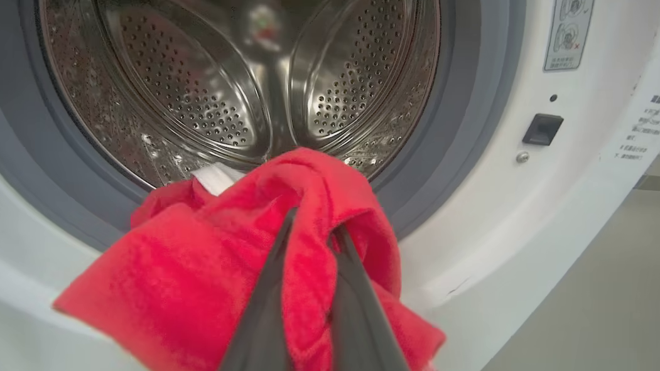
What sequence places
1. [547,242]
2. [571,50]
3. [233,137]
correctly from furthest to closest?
[233,137] → [547,242] → [571,50]

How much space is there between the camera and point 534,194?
0.241m

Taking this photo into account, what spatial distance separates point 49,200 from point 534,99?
1.074 feet

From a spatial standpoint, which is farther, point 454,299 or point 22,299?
point 454,299

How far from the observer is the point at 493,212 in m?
0.253

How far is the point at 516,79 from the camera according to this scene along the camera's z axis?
0.189 m

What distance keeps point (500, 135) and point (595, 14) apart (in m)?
0.081

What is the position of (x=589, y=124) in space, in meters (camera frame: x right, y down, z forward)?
(0.171, -0.040, 0.206)

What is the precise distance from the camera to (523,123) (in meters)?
0.206

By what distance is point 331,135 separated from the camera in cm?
53.9

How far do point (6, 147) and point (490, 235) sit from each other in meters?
0.356

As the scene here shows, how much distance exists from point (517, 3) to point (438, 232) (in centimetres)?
17.0

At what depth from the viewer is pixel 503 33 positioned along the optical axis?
168 millimetres

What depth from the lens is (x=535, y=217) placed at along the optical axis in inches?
9.97

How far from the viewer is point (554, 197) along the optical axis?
0.240 m

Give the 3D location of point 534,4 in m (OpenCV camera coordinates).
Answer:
(0.108, -0.096, 0.163)
